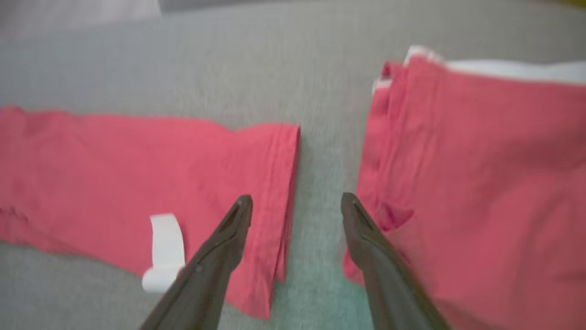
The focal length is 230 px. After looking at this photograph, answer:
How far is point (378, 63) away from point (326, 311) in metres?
0.22

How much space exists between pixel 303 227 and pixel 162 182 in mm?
121

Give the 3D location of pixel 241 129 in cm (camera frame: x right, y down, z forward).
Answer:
(-4.5, -4.6, 19.7)

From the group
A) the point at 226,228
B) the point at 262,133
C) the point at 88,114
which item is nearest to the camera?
the point at 226,228

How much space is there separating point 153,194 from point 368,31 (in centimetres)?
26.2

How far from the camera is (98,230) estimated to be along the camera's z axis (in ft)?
0.58

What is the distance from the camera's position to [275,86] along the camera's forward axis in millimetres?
221

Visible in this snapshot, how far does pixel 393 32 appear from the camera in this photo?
0.748 ft

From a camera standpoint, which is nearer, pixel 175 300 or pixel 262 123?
pixel 175 300

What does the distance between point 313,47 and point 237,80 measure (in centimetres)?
8.7

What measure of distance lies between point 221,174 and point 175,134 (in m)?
0.07

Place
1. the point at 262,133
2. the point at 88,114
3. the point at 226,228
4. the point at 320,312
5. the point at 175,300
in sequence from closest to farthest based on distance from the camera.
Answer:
the point at 175,300, the point at 226,228, the point at 320,312, the point at 262,133, the point at 88,114

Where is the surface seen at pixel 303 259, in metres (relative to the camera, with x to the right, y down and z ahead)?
(0.007, 0.054, 0.161)

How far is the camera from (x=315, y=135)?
19.2cm

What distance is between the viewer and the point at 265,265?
151 millimetres

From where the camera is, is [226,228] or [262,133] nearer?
[226,228]

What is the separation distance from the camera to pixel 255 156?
0.563 feet

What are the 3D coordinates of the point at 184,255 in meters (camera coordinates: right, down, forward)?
(-0.077, 0.051, 0.157)

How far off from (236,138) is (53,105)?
10.90 inches

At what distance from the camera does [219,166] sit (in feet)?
0.58

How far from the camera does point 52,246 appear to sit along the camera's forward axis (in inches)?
7.21

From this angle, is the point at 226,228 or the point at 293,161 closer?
the point at 226,228

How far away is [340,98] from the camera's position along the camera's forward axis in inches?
8.04
